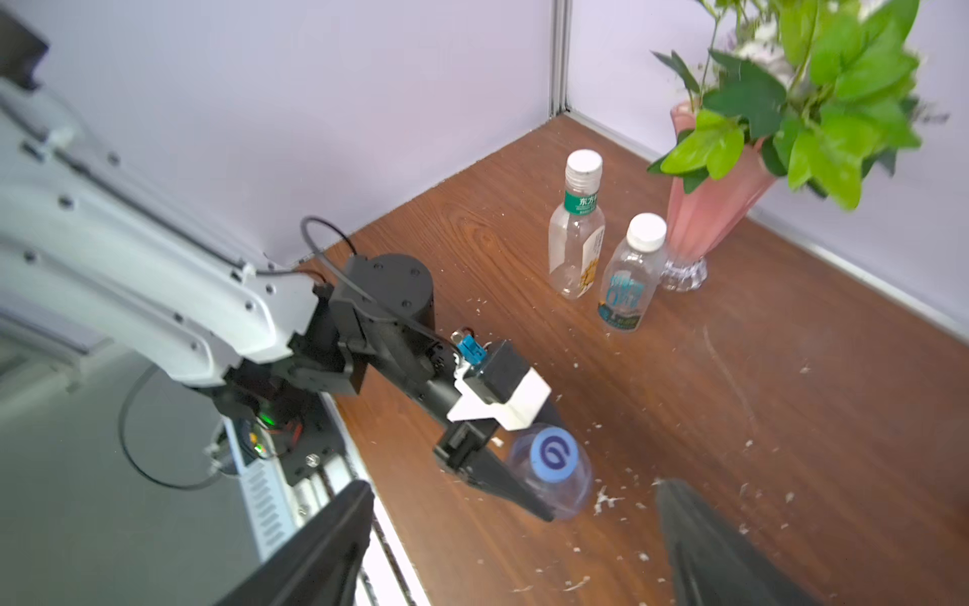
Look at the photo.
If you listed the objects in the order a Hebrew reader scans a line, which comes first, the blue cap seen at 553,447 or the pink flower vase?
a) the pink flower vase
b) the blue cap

a

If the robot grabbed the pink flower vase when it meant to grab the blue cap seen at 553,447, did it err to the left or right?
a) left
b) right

b

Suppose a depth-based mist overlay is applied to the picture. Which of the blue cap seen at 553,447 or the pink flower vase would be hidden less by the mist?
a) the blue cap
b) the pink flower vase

a

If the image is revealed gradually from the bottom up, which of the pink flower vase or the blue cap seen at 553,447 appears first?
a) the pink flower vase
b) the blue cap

b

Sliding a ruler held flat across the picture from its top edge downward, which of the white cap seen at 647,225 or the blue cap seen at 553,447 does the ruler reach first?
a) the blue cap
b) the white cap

b

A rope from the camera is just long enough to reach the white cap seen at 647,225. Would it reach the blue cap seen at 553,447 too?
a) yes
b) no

a

